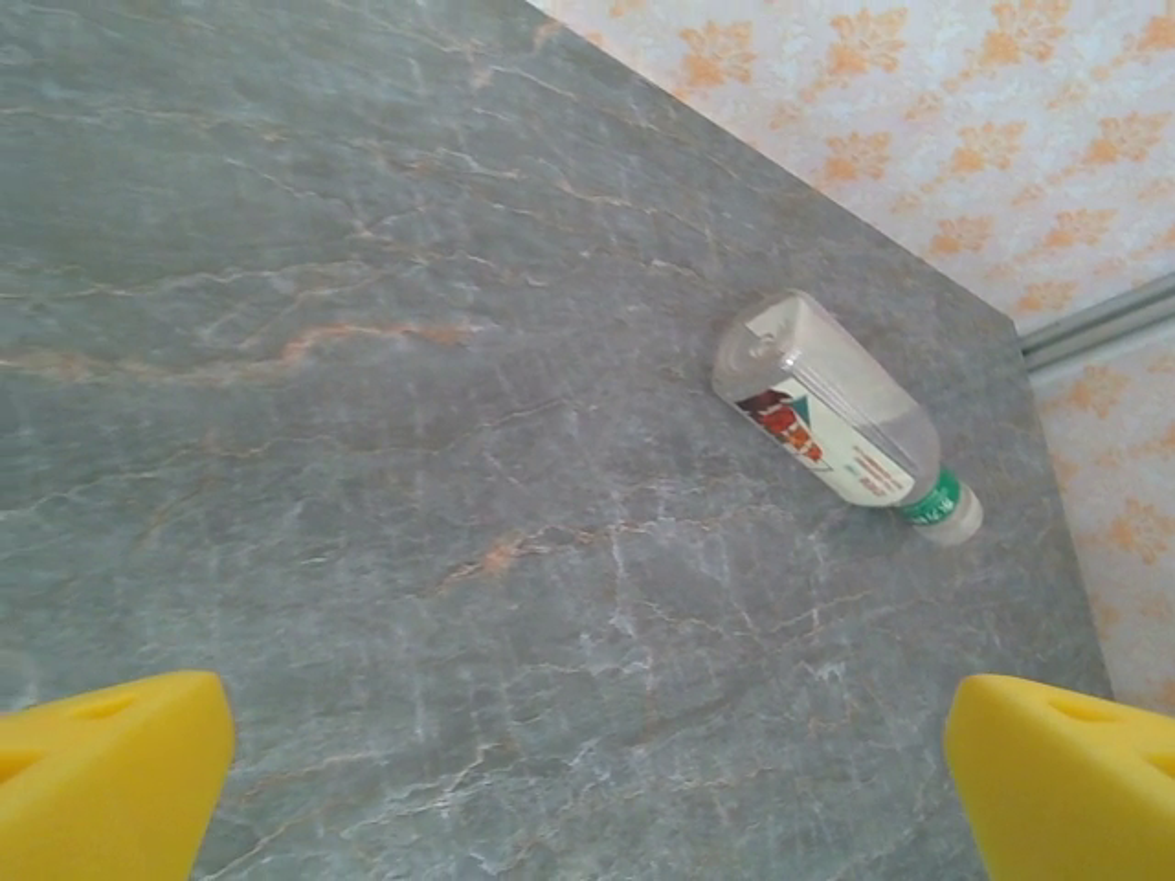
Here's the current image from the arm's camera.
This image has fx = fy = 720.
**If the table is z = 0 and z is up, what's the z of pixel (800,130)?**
2.8 cm

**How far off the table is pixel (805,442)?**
3.2 cm

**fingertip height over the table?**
17.5 cm

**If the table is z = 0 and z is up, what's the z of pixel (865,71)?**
8.5 cm

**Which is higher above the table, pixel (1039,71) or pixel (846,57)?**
pixel (1039,71)

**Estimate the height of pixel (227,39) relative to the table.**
0.0 cm

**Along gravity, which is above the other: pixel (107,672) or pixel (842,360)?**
pixel (842,360)

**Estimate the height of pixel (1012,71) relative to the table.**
14.1 cm

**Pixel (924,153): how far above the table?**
6.8 cm

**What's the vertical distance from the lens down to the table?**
25.7 cm

